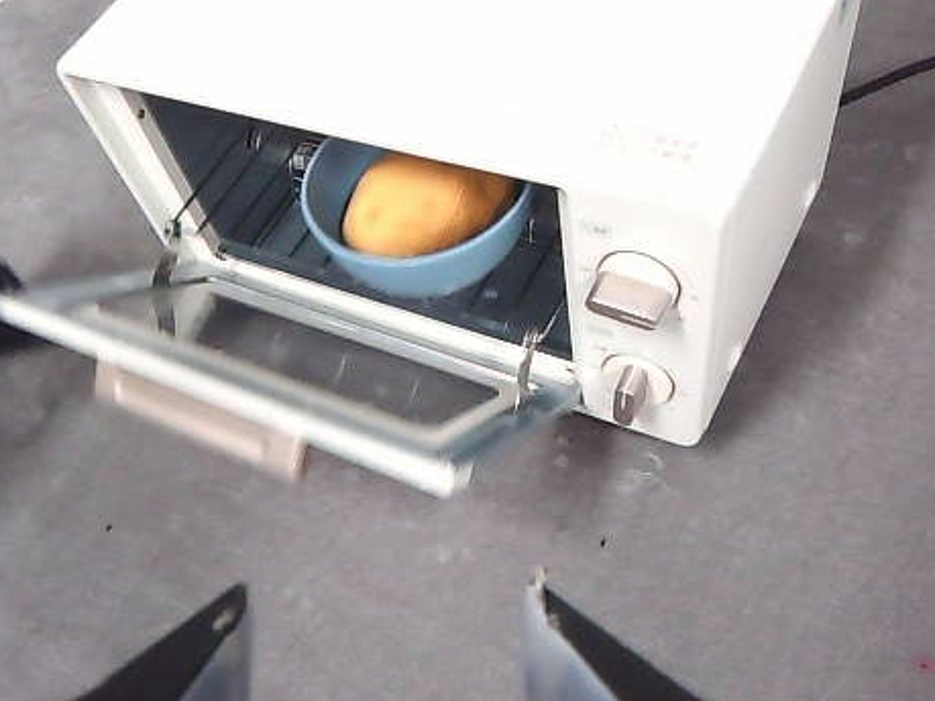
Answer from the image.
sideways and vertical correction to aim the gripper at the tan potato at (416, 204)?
The lateral and vertical move bringing the gripper in line with the tan potato at (416, 204) is 1.4 cm to the right and 1.3 cm up.
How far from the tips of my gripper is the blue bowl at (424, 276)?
Measured from the fingertips, the blue bowl at (424, 276) is 33.9 cm away.
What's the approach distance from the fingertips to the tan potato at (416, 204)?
The remaining forward travel before the fingers are even with the tan potato at (416, 204) is 34.4 cm.
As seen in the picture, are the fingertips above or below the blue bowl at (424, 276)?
The fingertips appear below the blue bowl at (424, 276) in the picture.
